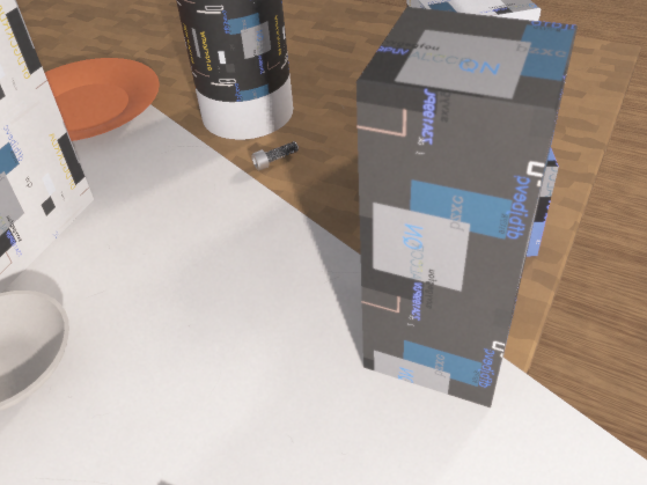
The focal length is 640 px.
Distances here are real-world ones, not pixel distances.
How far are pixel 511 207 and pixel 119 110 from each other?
0.46 m

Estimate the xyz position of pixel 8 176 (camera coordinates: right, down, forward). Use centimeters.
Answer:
(-21.9, -4.6, 43.6)

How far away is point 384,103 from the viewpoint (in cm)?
25.8

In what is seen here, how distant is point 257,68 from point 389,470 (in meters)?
0.34

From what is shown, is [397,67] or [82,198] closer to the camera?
[397,67]

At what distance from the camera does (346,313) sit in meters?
0.43

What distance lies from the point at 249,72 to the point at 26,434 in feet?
1.05

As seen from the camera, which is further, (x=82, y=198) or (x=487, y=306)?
(x=82, y=198)

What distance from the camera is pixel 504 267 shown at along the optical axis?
0.970ft

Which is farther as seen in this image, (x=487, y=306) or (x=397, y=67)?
(x=487, y=306)

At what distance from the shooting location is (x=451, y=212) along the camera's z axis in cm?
28.5

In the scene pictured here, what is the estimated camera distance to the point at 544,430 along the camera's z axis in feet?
1.20

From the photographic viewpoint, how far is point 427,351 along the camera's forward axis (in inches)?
14.24

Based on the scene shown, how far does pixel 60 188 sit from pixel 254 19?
0.20m

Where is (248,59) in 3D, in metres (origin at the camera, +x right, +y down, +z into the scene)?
(-0.062, -0.152, 0.522)

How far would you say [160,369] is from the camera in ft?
1.33

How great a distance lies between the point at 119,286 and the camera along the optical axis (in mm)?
457

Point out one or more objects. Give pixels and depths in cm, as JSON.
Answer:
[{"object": "plate", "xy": [101, 94], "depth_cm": 63.9}, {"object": "box", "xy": [451, 189], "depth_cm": 27.5}, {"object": "bolt", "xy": [272, 155], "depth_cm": 54.0}]
